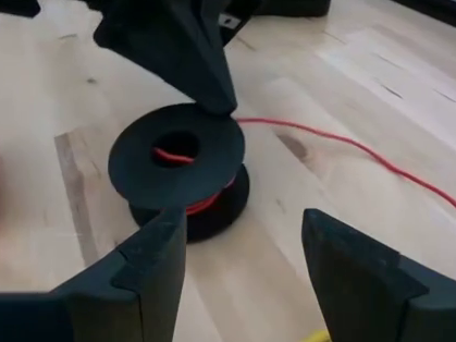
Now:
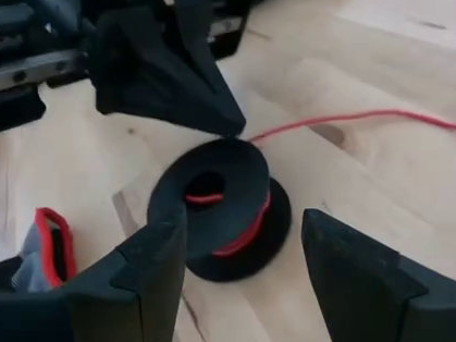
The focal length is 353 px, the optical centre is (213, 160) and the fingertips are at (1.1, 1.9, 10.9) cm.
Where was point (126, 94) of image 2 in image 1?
[131, 37]
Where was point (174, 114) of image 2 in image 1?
[173, 72]
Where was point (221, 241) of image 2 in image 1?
[178, 200]
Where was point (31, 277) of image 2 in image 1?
out of view
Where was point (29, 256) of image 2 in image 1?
out of view
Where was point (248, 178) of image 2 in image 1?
[225, 152]
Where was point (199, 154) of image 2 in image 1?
[180, 114]
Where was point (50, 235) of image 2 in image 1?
out of view
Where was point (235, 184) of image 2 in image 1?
[209, 154]
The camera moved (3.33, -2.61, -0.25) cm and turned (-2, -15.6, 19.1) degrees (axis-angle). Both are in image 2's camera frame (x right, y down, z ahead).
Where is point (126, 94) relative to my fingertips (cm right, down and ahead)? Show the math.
In image 1: (131, 37)
Lens distortion: small
With the camera's turn undone = (131, 37) rotated by (2, 15.6, -19.1) degrees = (190, 46)
Parallax in x = 190 - 126 = 64 px
Pixels from centre = 190 - 213 = -23 px
Depth = (focal length * move right - pixels from centre * move ahead) / parallax = (353 * 3.33 - (-23) * (-0.25)) / 64 = (1175.49 - 5.75) / 64 = 1169.74 / 64 = 18.3 cm
Right of the camera = (x - centre x) * depth / focal length = (126 - 213) * 18.3 / 353 = -4.5 cm
Down from the camera = (y - centre y) * depth / focal length = (94 - 160) * 18.3 / 353 = -3.4 cm
Offset = (right, down, depth) - fingertips = (-4.5, -3.4, 18.3) - (1.1, 1.9, 10.9) = (-5.6, -5.3, 7.4) cm
Between the fingers? no
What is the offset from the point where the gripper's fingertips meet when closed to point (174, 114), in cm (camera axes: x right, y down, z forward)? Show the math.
In image 1: (173, 72)
Lens distortion: small
With the camera's turn undone = (173, 72) rotated by (2, 15.6, -19.1) degrees = (239, 62)
Parallax in x = 239 - 174 = 65 px
Pixels from centre = 239 - 213 = 26 px
Depth = (focal length * move right - pixels from centre * move ahead) / parallax = (353 * 3.33 - 26 * (-0.25)) / 65 = (1175.49 - (-6.5)) / 65 = 1181.99 / 65 = 18.2 cm
Right of the camera = (x - centre x) * depth / focal length = (174 - 213) * 18.2 / 353 = -2.0 cm
Down from the camera = (y - centre y) * depth / focal length = (114 - 160) * 18.2 / 353 = -2.4 cm
Offset = (right, down, depth) - fingertips = (-2.0, -2.4, 18.2) - (1.1, 1.9, 10.9) = (-3.1, -4.3, 7.3) cm
Between the fingers? no
